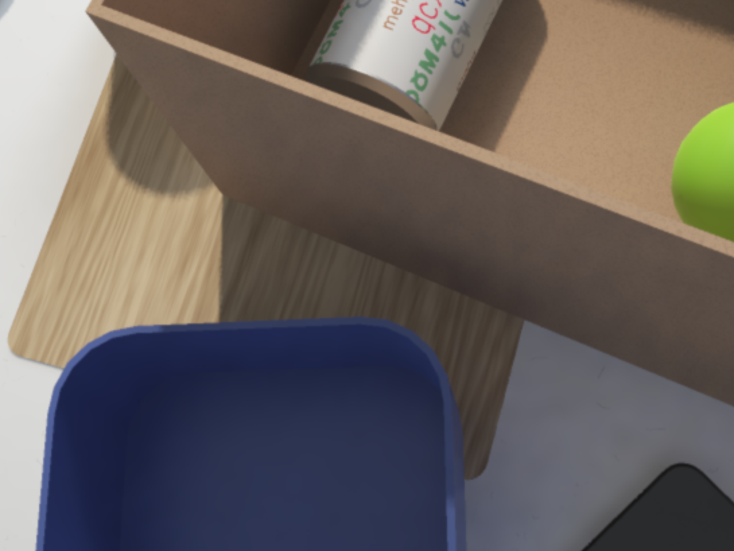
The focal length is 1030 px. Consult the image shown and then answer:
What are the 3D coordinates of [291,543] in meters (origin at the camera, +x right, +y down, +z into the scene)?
(-0.033, 0.118, 0.450)

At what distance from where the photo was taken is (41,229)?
1.695 ft

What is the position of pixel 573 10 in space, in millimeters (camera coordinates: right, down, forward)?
(102, -131, 506)

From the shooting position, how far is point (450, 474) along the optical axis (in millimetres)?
373

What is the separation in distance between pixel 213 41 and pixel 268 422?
0.170 metres

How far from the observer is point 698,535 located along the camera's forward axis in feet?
1.391

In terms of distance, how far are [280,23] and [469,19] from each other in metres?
0.090

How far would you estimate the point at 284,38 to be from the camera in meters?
0.493

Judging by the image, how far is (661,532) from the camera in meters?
0.426

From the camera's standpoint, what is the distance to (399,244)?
0.444 metres

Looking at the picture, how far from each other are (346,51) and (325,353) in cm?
13.1

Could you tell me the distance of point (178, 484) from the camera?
0.465 meters

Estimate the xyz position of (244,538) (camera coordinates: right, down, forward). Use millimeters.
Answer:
(-54, 116, 454)

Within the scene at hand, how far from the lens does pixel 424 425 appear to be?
457 millimetres

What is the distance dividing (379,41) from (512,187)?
0.148 metres

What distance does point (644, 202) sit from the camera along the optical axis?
47.3cm
